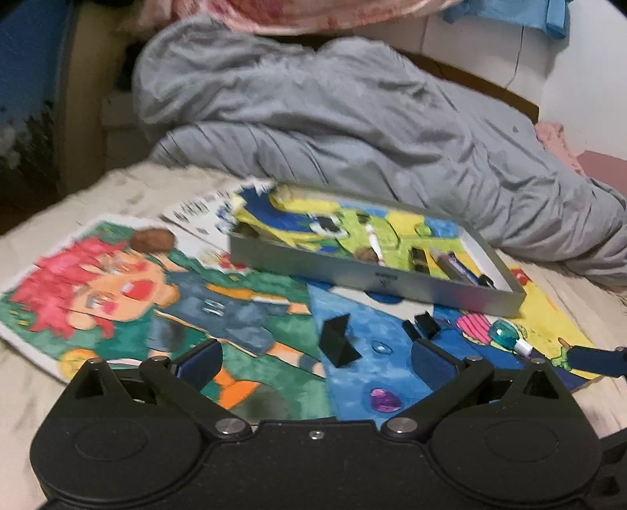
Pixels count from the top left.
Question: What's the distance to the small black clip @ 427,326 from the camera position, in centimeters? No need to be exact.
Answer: 26

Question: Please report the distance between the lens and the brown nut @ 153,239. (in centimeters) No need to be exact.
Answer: 31

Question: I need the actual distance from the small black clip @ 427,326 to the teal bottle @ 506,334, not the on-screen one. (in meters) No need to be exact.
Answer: 0.09

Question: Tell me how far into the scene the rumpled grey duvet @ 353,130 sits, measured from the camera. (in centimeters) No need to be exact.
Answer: 52

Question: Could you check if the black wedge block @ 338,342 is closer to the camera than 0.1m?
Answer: No.

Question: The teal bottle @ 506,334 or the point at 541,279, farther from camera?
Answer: point at 541,279

